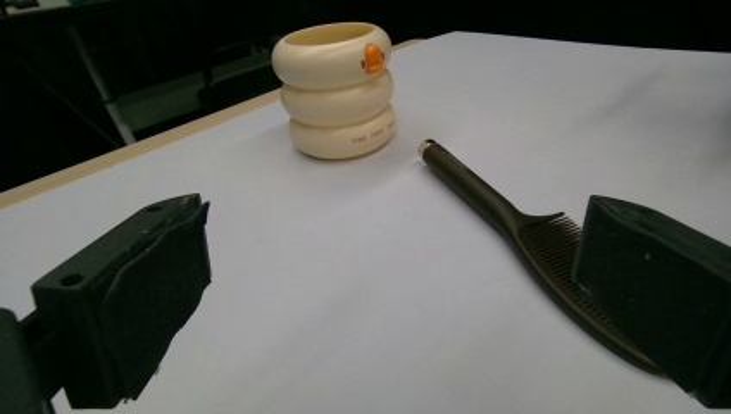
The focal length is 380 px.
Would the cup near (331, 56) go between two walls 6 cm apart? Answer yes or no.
no

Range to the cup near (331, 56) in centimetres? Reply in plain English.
I'd say 28.6 cm.

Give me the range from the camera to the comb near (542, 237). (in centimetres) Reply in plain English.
About 22.7 cm.

